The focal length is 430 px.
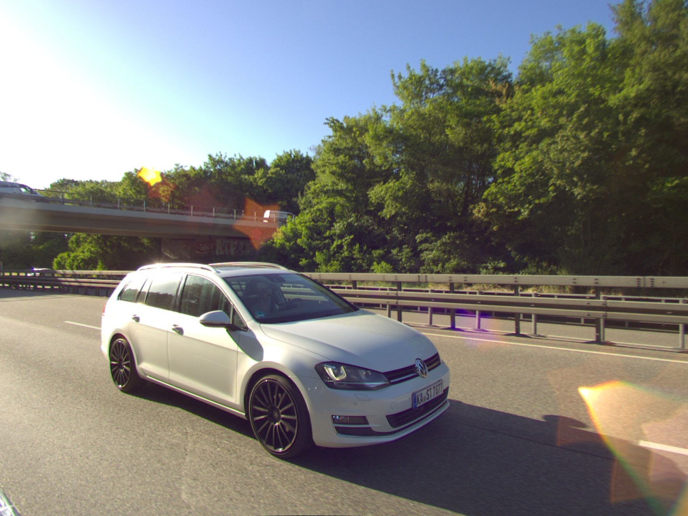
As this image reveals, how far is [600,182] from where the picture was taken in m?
22.8

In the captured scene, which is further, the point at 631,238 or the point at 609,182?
the point at 631,238

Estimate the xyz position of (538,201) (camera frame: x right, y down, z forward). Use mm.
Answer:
(9698, -2791, 22371)

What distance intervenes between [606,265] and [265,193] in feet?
170

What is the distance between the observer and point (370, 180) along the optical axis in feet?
118

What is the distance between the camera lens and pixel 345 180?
34.2 m

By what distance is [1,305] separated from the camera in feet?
50.9

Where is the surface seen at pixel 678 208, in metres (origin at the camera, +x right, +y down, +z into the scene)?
(15.54, -2.24, 21.31)

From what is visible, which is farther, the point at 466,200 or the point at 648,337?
the point at 466,200

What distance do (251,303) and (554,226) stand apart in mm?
22839

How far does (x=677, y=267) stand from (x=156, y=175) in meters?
55.8

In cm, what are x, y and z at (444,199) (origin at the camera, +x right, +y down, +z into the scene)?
(651, -371, 2869)

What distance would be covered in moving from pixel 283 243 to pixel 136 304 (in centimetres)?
3038

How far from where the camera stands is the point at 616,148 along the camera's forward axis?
2116 cm

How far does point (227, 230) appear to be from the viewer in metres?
42.7

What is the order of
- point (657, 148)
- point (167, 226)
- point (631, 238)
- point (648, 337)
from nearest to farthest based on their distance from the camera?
point (648, 337) < point (657, 148) < point (631, 238) < point (167, 226)

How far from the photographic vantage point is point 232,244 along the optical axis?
1851 inches

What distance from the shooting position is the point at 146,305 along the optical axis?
6661 mm

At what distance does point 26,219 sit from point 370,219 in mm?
27611

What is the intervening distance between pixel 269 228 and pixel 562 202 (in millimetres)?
27018

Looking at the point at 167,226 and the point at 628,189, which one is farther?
the point at 167,226

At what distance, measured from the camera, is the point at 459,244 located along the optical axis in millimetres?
28063

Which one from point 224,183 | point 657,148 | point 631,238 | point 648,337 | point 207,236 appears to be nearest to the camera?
point 648,337
